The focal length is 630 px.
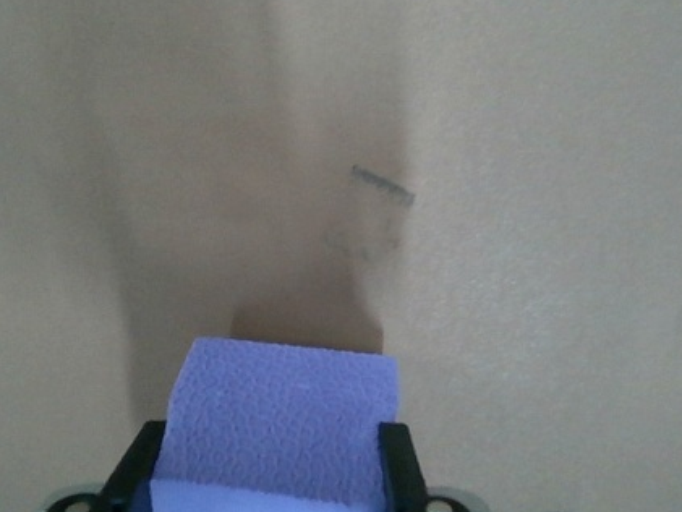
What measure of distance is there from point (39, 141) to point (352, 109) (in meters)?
0.089

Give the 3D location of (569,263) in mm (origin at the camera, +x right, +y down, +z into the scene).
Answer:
(66, 2, 186)

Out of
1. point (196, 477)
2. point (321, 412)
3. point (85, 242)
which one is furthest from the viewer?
point (85, 242)

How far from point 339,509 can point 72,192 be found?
0.116m

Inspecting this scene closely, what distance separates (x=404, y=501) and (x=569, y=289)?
9.3 centimetres

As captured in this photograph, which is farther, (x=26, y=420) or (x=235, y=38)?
(x=26, y=420)

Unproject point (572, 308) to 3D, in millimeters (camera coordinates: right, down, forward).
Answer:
(69, 16, 190)

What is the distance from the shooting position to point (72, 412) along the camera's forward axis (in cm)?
20.1

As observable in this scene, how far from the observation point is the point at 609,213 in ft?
0.594

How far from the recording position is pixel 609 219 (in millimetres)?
182

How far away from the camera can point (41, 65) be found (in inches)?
6.61

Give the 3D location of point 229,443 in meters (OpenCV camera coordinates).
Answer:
(-0.026, 0.043, 0.143)

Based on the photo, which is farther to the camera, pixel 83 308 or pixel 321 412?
pixel 83 308

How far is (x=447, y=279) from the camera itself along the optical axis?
0.187 metres

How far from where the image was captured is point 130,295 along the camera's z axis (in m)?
0.189

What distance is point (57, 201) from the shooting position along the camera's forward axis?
0.180m

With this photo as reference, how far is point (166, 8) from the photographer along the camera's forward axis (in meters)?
0.164

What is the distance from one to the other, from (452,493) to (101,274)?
13.4cm

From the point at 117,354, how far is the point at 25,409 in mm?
39

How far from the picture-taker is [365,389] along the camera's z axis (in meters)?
0.167

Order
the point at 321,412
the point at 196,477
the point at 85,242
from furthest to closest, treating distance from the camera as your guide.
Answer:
the point at 85,242 > the point at 321,412 > the point at 196,477

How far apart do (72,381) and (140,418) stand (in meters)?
0.025

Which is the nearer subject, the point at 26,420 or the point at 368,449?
the point at 368,449
